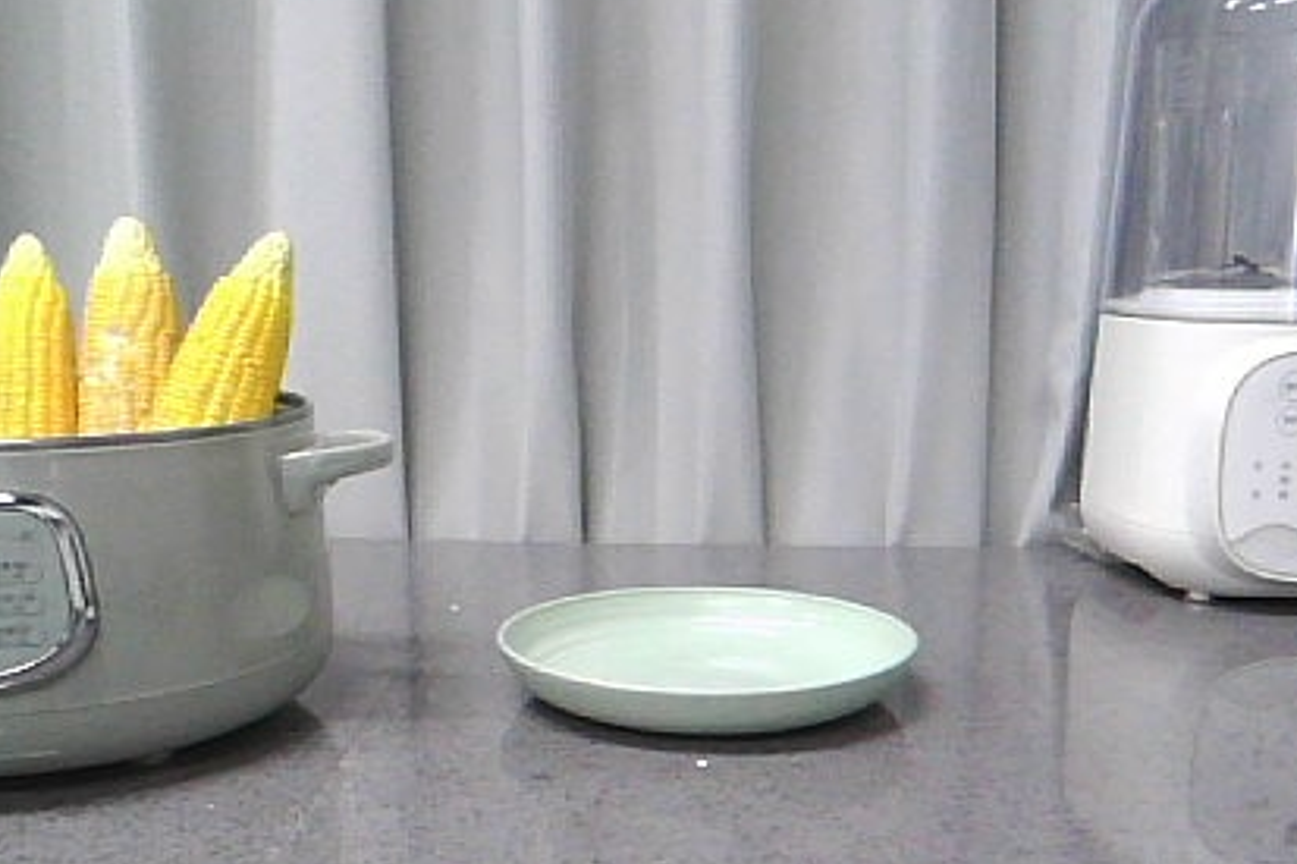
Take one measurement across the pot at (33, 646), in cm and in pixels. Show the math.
Physical size: about 12.3 cm
Edge pixels: (30, 770), (39, 440)
Size in pixels = sqrt((39 - 30)^2 + (770 - 440)^2) = 330 px
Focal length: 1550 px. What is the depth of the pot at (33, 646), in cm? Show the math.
Depth = focal length * physical size / size in pixels = 1550 * 12.3 / 330 = 57.8 cm
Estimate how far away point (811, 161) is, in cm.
105.3
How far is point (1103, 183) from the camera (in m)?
1.032
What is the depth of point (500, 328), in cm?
107.3
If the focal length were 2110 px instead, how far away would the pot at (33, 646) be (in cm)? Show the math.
Depth = focal length * physical size / size in pixels = 2110 * 12.3 / 330 = 78.6 cm
